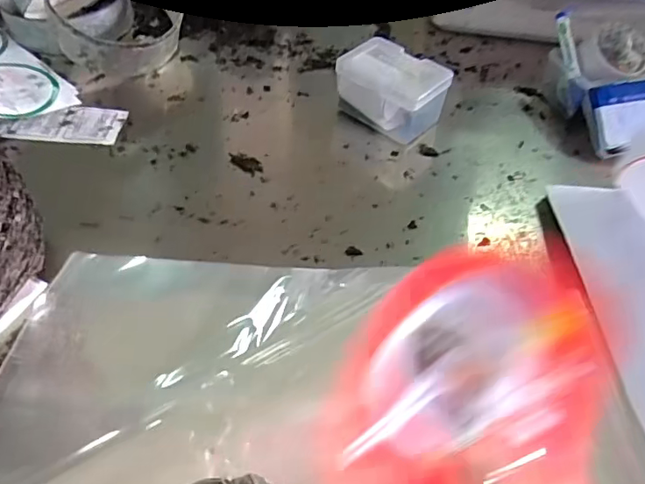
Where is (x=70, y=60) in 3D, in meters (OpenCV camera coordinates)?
(-0.348, -0.251, 0.766)

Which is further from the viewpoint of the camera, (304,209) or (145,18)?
(145,18)

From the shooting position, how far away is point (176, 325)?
0.478m

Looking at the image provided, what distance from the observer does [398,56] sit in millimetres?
713

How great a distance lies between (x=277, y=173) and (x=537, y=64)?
1.510ft

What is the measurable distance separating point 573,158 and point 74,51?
66.5 centimetres

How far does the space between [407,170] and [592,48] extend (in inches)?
12.48

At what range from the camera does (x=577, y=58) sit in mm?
750

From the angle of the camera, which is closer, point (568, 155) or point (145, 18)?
point (568, 155)

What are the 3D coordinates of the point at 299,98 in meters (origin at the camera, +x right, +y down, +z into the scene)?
(-0.032, -0.198, 0.766)

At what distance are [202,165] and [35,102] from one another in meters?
0.246

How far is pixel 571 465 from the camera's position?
0.229m

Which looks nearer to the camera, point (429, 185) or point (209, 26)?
point (429, 185)

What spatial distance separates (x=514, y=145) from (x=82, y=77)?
592 millimetres

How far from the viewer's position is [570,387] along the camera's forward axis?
0.226 metres

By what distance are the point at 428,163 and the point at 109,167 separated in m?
0.387

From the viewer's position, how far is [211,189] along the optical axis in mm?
637

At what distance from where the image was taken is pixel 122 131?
69.8 cm

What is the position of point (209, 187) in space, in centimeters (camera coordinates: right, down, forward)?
(-13.1, -6.3, 64.1)

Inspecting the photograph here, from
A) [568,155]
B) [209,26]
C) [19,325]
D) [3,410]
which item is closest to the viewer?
[3,410]

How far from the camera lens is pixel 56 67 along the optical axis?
0.787m

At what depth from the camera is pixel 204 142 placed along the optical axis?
0.694 metres

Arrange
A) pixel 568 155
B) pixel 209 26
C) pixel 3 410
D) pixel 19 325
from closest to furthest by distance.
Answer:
pixel 3 410, pixel 19 325, pixel 568 155, pixel 209 26
